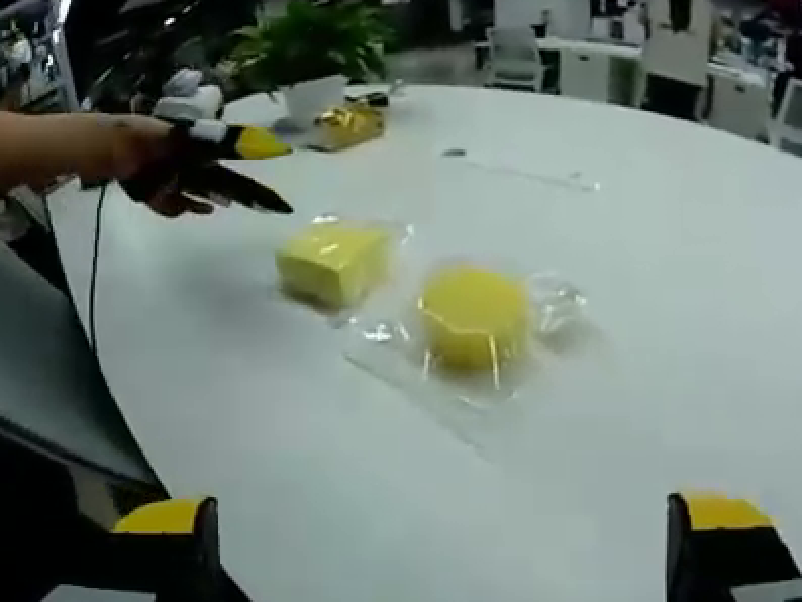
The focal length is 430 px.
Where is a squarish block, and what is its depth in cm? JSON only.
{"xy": [332, 263], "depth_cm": 36.3}
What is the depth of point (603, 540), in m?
0.199
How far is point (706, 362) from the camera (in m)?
0.289
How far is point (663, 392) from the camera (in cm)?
27.3
